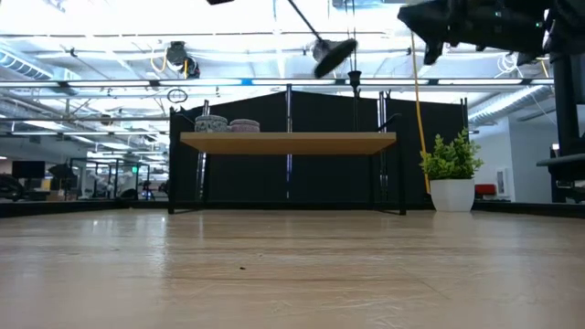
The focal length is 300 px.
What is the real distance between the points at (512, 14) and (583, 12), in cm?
7.8
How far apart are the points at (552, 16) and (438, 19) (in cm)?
17.0
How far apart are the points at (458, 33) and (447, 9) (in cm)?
4.3
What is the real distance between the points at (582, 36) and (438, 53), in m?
0.182
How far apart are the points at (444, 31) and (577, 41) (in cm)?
17.2
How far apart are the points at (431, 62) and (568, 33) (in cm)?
18.3
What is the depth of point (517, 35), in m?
0.442
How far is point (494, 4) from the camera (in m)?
0.454
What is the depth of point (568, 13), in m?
0.401
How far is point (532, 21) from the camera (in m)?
0.435
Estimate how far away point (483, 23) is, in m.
0.443
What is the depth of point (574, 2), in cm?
39.4
